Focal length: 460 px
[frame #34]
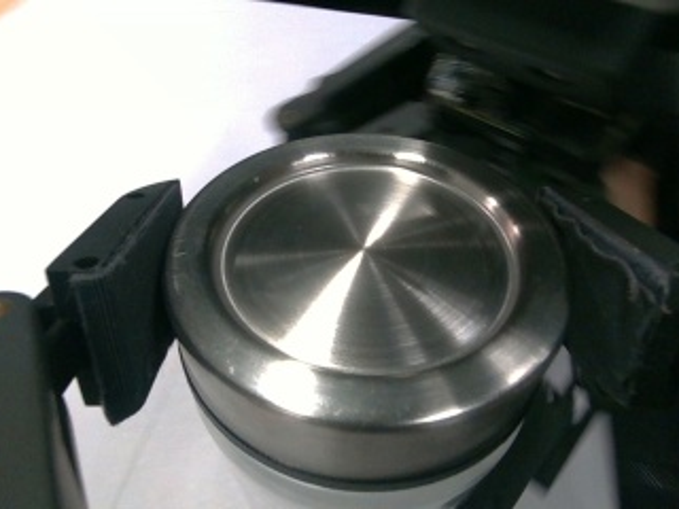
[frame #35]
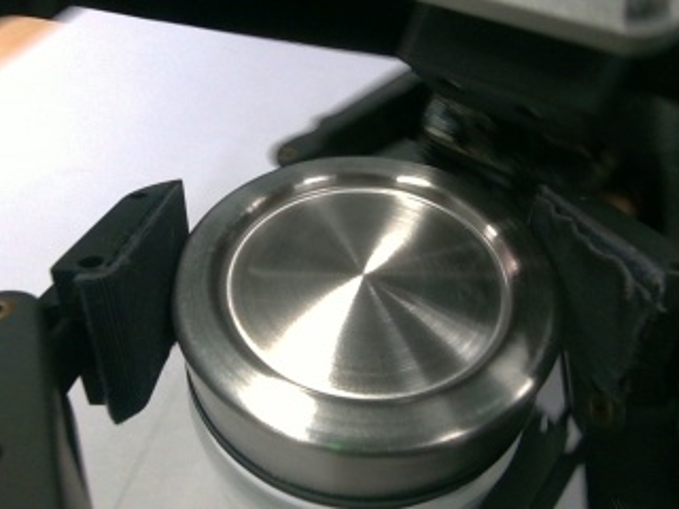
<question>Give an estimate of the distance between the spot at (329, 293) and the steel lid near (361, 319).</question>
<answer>0.8 cm</answer>
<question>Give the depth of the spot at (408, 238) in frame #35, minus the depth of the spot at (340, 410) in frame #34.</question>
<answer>2.7 cm</answer>
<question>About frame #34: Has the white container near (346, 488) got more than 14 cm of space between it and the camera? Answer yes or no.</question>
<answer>no</answer>
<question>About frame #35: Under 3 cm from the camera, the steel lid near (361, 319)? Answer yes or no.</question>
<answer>no</answer>
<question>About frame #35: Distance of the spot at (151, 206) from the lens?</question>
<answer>9.0 cm</answer>
